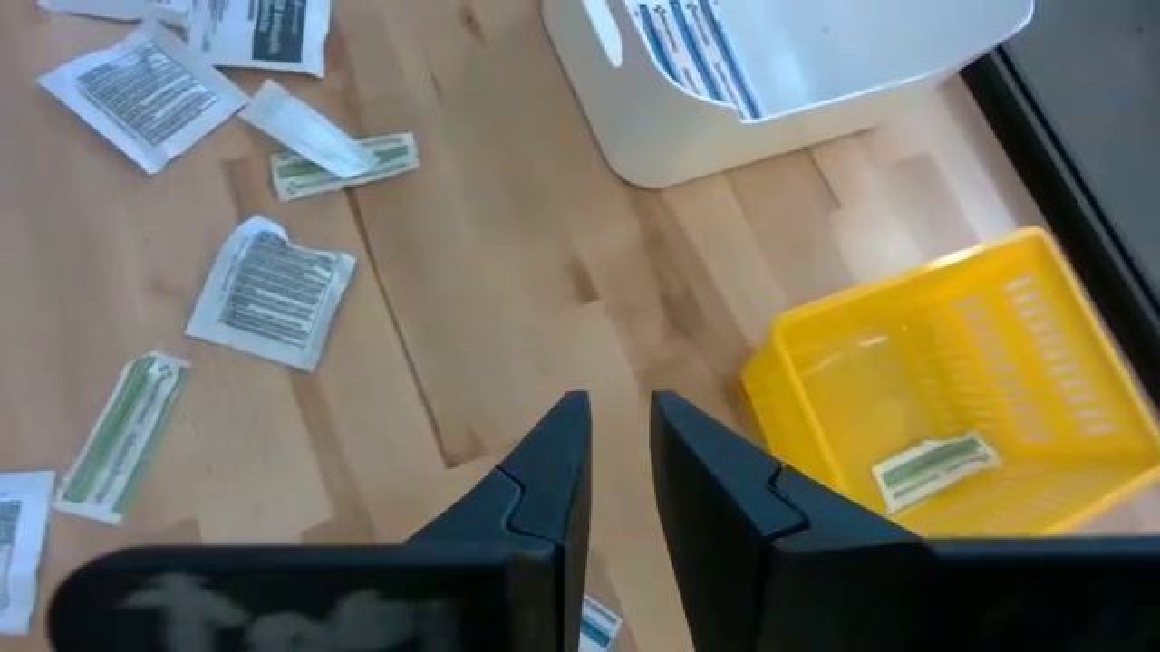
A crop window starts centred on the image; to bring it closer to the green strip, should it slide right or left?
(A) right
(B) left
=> A
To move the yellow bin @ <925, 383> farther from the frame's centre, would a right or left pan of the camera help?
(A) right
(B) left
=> B
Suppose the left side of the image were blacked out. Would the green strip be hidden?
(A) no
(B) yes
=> A
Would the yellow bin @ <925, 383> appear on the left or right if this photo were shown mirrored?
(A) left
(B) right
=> A
